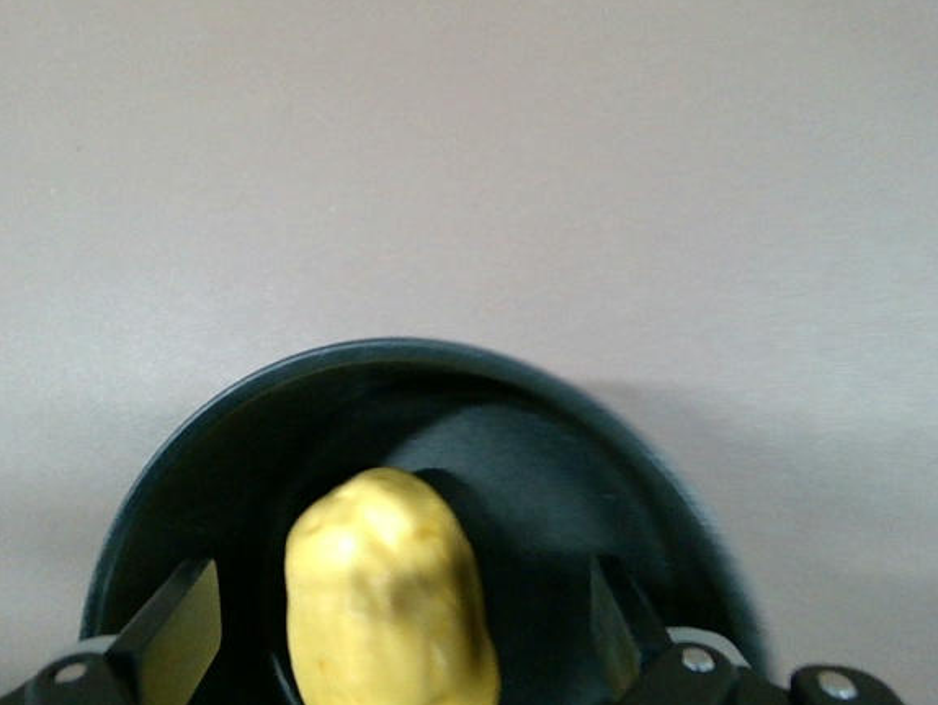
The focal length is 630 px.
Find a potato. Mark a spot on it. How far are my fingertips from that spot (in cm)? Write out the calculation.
Where the fingertips would meet: pixel (405, 568), depth ≈ 16.4 cm
Potato: pixel (391, 597), depth ≈ 18.0 cm
Ahead = object depth - fingertip depth = 18.0 - 16.4 = 1.6 cm
Right of the fingertips ≈ -0.5 cm
Down from the fingertips ≈ 1.4 cm
Straight-line distance = √(ahead² + right² + down²) = √(1.6² + (-0.5)² + 1.4²) = 2.2 cm
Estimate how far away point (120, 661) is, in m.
0.112
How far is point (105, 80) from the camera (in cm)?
28.8
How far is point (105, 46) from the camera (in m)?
0.290
